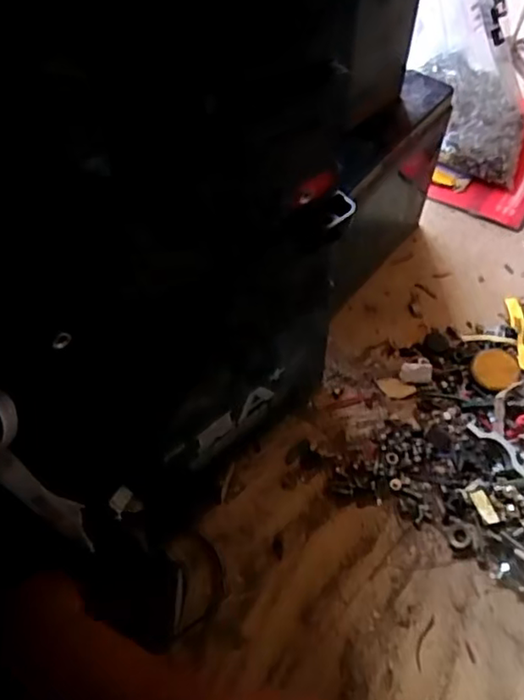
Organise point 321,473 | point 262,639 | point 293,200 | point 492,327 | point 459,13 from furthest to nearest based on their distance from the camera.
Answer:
point 459,13 → point 492,327 → point 321,473 → point 262,639 → point 293,200

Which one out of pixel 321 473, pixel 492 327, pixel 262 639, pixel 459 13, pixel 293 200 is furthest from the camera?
pixel 459 13

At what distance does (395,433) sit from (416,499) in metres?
0.057

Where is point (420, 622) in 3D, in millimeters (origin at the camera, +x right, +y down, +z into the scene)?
(112, 194, 457)

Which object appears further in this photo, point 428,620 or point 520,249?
point 520,249

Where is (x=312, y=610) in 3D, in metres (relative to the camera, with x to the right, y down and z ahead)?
(0.037, 0.190, 0.464)

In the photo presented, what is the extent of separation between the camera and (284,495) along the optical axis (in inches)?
19.92

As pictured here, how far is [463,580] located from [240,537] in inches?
6.58

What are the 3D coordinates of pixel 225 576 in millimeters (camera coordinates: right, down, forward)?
(-28, 170, 471)

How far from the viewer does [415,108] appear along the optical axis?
0.494 meters

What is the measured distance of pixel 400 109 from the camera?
50.3 centimetres

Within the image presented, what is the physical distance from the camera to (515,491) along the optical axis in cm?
48.9

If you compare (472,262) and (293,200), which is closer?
(293,200)

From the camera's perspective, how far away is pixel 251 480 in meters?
0.512

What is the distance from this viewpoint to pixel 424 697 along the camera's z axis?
1.431 feet

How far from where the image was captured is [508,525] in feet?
1.556

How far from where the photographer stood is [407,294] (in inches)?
23.87

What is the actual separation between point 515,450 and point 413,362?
0.368 ft

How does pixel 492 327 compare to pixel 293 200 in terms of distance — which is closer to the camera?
pixel 293 200

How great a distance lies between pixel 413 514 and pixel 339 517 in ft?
0.191

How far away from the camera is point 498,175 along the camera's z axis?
662 mm

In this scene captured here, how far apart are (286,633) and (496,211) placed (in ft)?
1.527

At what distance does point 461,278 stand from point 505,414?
0.163 metres
